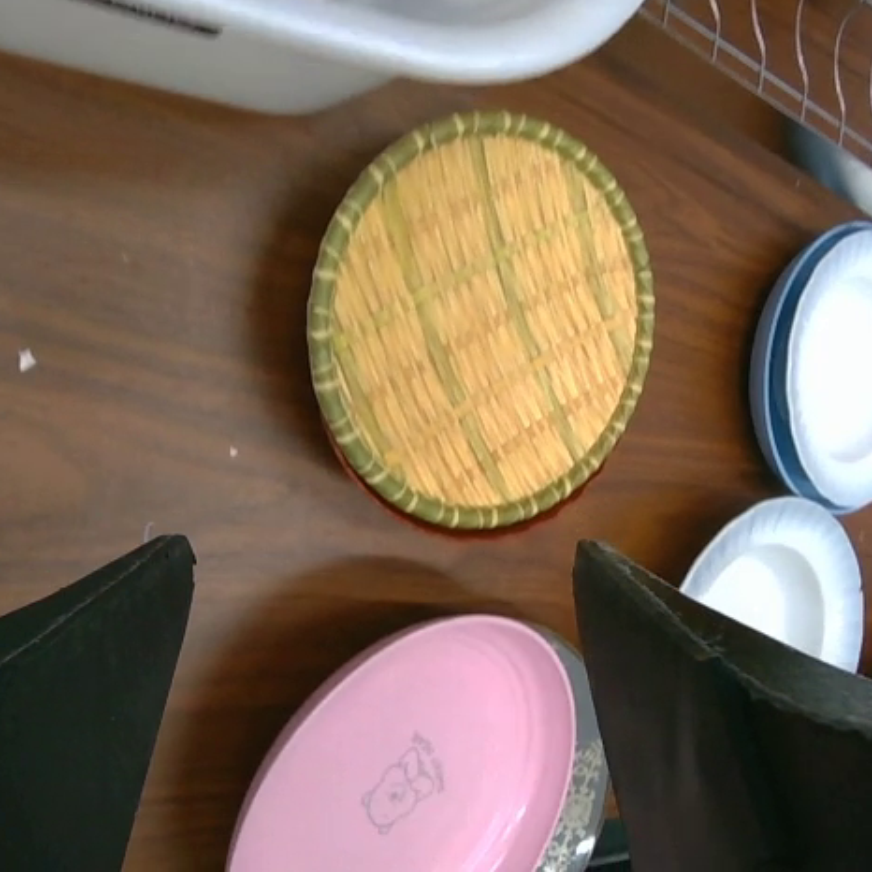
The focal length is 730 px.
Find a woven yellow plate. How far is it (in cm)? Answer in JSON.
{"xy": [481, 300], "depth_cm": 32.6}
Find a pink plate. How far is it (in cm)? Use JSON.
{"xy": [423, 760], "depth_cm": 35.7}
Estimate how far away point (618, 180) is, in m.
0.407
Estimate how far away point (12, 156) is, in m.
0.262
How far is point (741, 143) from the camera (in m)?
0.455
